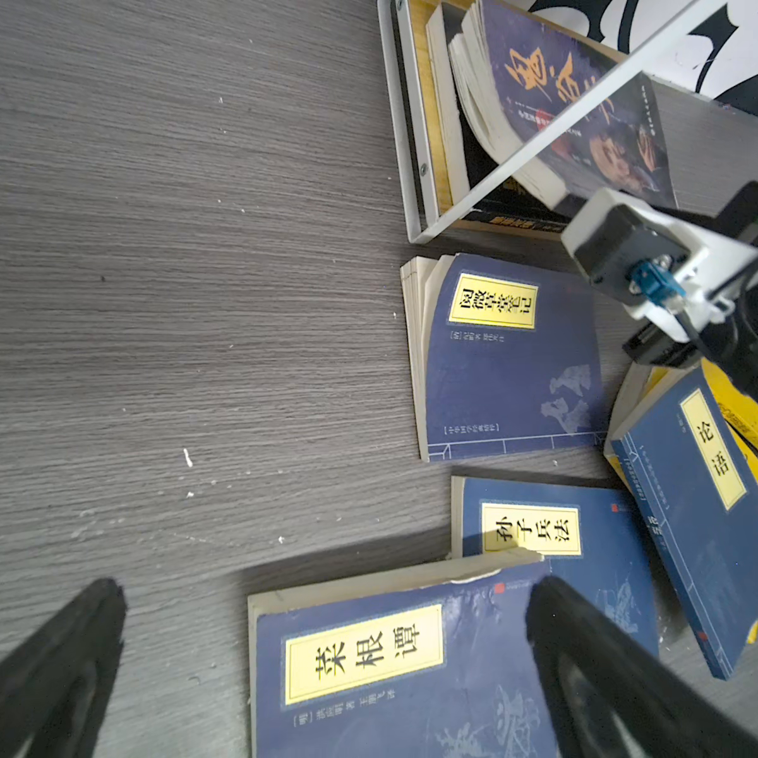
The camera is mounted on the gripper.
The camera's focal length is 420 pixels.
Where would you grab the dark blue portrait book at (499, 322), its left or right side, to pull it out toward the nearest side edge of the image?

right

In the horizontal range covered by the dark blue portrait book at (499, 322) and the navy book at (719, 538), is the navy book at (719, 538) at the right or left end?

right

